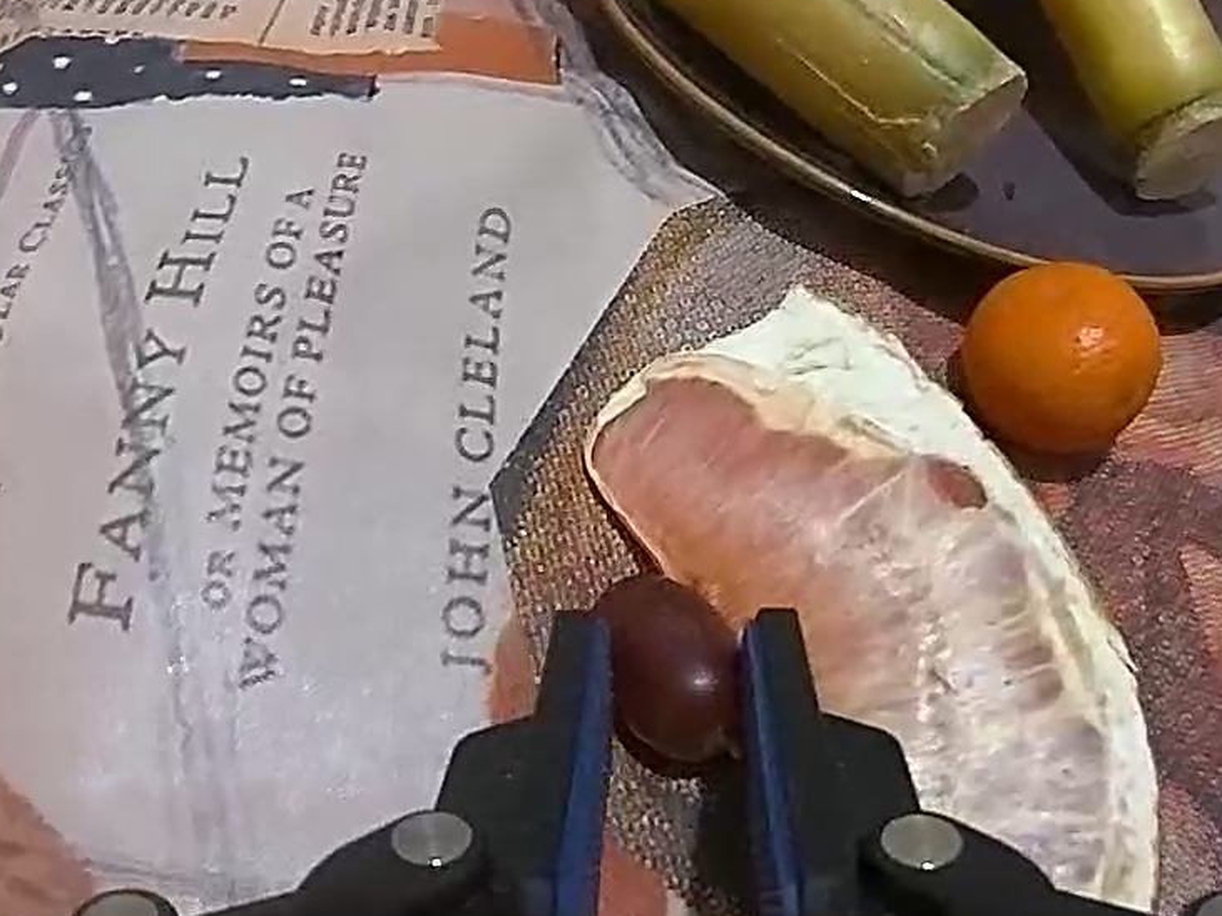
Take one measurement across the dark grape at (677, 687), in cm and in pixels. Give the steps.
True size: about 2.7 cm
Edges: (658, 573), (692, 777)
Apparent size = sqrt((692 - 658)^2 + (777 - 573)^2) = 207 px
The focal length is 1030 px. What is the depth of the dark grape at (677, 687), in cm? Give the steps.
Depth = focal length * true size / apparent size = 1030 * 2.7 / 207 = 13.4 cm
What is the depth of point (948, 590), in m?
0.13
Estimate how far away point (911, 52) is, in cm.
17.4
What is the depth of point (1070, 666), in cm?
12.6
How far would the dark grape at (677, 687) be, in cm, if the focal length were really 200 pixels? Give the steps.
Depth = focal length * true size / apparent size = 200 * 2.7 / 207 = 2.6 cm
